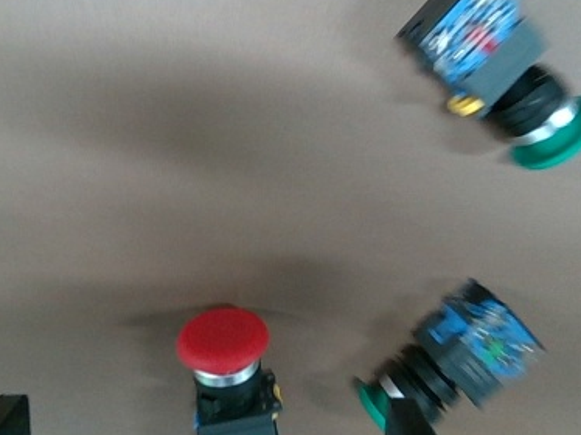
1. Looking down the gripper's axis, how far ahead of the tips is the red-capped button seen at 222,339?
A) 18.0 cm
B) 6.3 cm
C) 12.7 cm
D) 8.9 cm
D) 8.9 cm
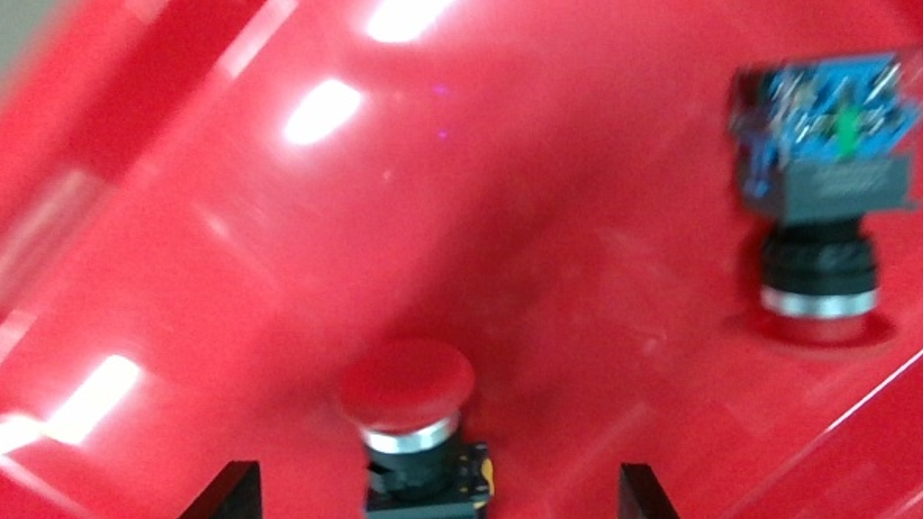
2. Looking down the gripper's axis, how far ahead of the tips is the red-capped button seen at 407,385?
1.1 cm
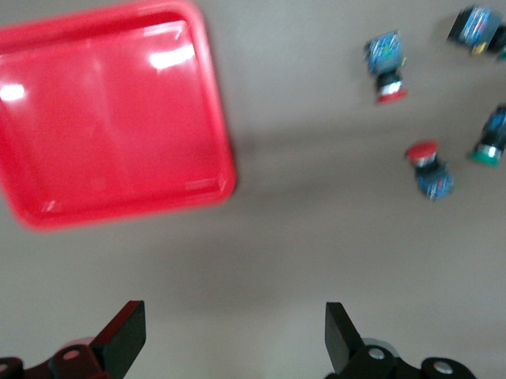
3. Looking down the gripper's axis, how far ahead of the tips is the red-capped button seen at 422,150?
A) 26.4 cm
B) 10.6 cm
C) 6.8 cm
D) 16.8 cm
A) 26.4 cm
